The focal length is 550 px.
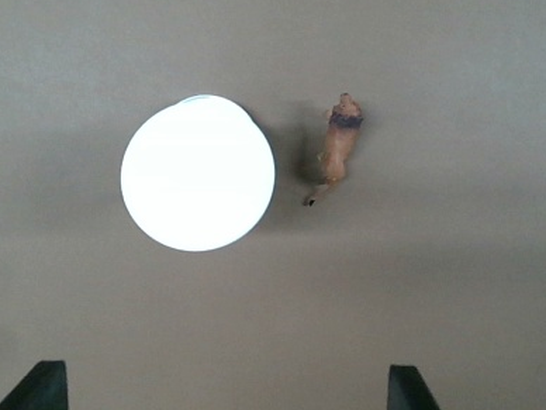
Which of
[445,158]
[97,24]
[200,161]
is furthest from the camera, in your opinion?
[445,158]

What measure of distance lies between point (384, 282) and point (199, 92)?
31.6 cm

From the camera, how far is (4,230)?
2.075 feet

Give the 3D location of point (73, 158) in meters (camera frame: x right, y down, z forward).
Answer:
(-0.230, -0.054, 0.624)

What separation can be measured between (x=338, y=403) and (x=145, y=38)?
0.49 metres

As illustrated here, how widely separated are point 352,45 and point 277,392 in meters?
0.43

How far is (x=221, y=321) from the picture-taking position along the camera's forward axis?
66.2cm

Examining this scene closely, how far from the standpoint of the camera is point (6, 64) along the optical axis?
60.5 centimetres

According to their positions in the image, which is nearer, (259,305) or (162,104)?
(162,104)

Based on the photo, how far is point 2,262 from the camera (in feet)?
2.09

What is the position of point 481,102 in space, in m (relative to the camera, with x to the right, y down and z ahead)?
(0.244, -0.120, 0.638)

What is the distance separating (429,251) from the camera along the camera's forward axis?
662 mm

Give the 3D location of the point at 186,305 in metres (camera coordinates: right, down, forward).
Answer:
(-0.104, 0.120, 0.657)

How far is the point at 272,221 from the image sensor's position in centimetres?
64.8

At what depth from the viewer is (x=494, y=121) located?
643 mm

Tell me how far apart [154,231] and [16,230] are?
31.1 centimetres

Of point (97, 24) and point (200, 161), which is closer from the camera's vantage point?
point (200, 161)

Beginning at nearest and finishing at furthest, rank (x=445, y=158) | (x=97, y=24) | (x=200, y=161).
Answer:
(x=200, y=161) → (x=97, y=24) → (x=445, y=158)

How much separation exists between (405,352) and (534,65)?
0.38 metres

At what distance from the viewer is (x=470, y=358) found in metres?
0.69

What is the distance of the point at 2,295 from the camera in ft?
2.11

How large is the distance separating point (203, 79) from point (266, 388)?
38.0 cm

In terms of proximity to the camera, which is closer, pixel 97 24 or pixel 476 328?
pixel 97 24
